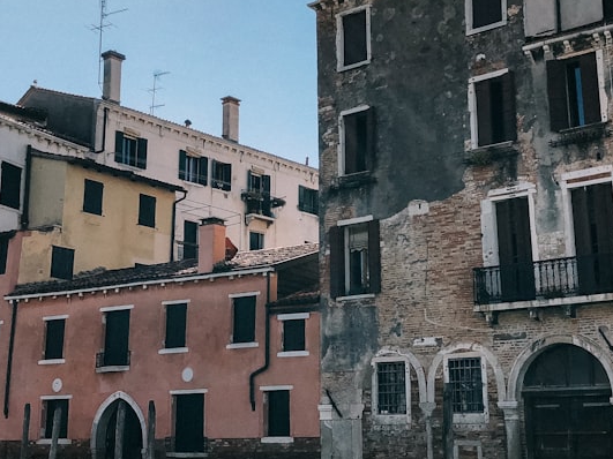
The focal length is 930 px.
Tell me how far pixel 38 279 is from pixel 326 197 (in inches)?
434

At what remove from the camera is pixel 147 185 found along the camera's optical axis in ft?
107

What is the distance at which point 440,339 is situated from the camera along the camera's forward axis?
20183mm

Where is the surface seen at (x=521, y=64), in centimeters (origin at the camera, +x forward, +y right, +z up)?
(2031, 469, 362)

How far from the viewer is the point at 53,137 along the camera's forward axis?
105ft

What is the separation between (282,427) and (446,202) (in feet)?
21.9

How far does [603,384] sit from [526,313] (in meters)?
2.01

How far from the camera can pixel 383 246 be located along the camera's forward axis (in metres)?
21.5

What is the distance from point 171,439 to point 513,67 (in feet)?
41.0

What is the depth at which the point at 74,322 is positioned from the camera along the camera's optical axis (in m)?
26.6

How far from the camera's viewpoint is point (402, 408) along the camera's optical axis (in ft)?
67.3

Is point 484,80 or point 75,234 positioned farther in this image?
point 75,234

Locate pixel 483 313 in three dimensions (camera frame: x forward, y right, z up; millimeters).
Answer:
(19617, 3712, -1758)

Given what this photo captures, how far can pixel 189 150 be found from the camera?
1488 inches

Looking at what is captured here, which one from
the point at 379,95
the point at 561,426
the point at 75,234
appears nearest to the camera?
the point at 561,426

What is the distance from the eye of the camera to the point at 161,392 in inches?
960

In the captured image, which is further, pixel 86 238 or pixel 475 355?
pixel 86 238

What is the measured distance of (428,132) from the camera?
842 inches

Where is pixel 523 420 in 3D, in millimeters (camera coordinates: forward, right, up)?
(18997, 4409, -3881)

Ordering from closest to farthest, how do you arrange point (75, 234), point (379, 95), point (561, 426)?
point (561, 426)
point (379, 95)
point (75, 234)

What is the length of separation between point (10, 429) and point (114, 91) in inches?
558

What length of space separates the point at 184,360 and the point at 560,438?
990cm
